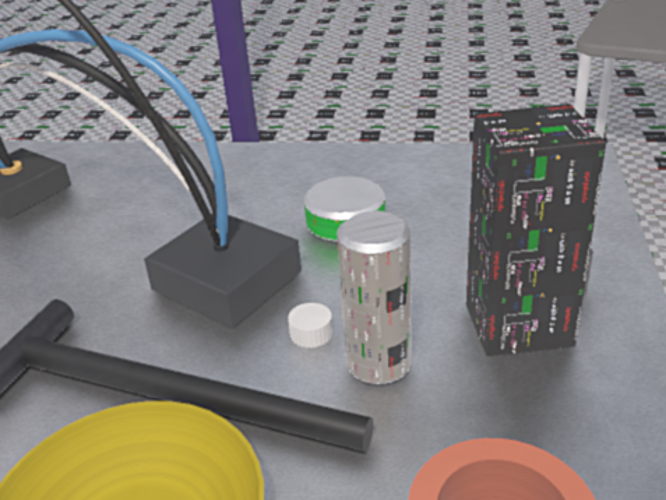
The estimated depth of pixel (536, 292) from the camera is 58 cm.
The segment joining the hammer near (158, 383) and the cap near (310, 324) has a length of 14 cm.
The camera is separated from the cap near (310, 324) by 63 cm.
